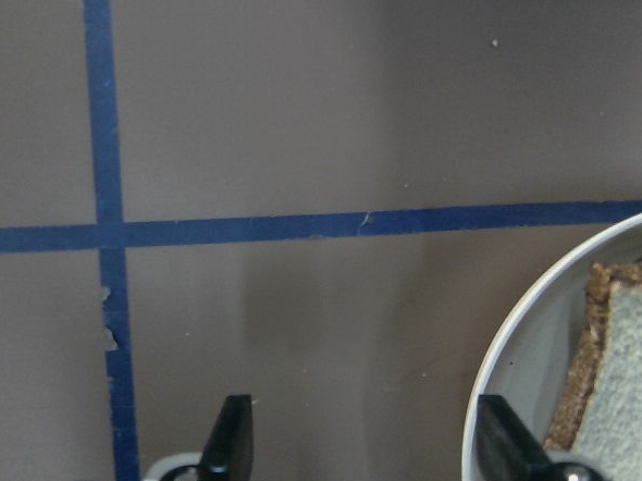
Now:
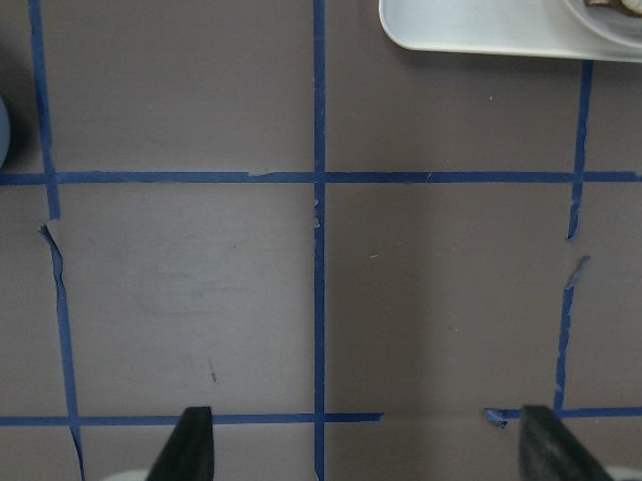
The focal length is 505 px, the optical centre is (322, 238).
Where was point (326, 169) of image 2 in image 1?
[127, 216]
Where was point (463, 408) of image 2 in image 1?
out of view
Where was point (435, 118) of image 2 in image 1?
[372, 93]
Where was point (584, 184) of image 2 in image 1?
out of view
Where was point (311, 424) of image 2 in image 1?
out of view
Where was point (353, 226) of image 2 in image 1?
[199, 343]
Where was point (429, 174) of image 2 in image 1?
[364, 220]
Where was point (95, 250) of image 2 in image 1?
out of view
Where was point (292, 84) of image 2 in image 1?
[24, 17]
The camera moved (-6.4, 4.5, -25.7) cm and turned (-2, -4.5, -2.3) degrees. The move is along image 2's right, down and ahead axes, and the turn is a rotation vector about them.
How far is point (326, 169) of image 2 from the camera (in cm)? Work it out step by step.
Match in image 1: (127, 216)
Lens distortion: small
With the camera's turn undone = (127, 216) rotated by (2, 4.5, 2.3) degrees = (172, 192)
Shift in x = 172 - 326 = -154 px
Pixels from centre = 172 - 322 = -150 px
Depth = (focal length * move right - pixels from centre * move ahead) / shift = (505 * (-6.4) - (-150) * (-25.7)) / (-154) = (-3232 - 3855) / (-154) = -7087 / (-154) = 46.0 cm
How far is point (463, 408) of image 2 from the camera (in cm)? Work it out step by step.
Match in image 1: out of view, so can't triangulate
Depth ≈ 50.3 cm
